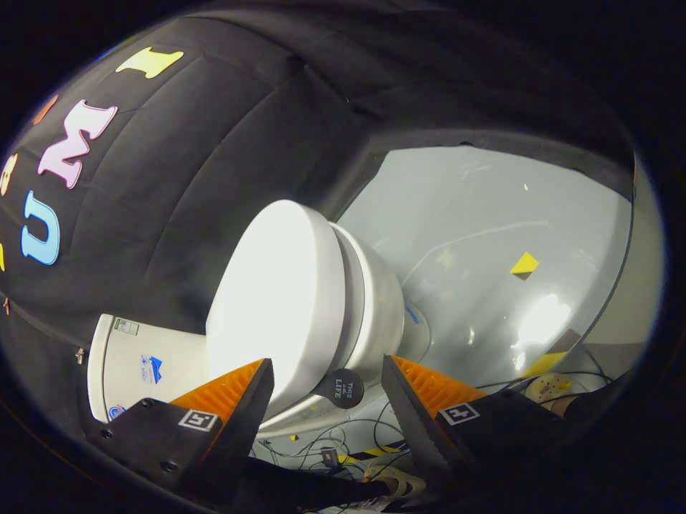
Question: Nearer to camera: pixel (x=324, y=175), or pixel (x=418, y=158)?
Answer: pixel (x=418, y=158)

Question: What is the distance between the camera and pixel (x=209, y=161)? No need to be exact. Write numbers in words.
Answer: twenty-three inches

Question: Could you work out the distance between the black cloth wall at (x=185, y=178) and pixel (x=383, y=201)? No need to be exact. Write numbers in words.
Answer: twenty-five inches

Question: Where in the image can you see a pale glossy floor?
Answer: (x=492, y=235)

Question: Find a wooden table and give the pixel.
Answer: not found

